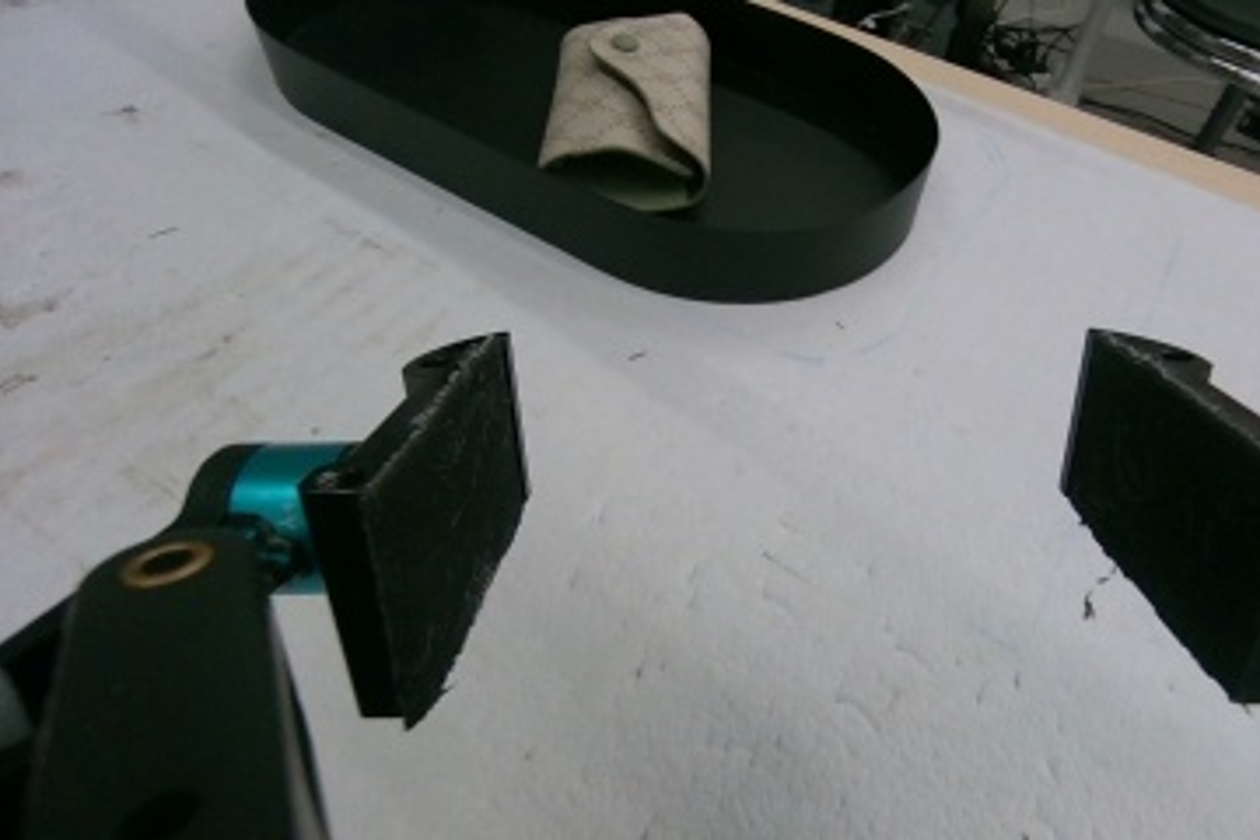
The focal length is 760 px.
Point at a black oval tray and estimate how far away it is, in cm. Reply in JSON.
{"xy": [421, 75], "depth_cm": 32.7}
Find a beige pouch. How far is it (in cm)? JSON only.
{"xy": [628, 110], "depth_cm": 26.9}
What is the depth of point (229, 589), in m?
0.06
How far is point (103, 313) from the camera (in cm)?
22.5
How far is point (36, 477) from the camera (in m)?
0.19
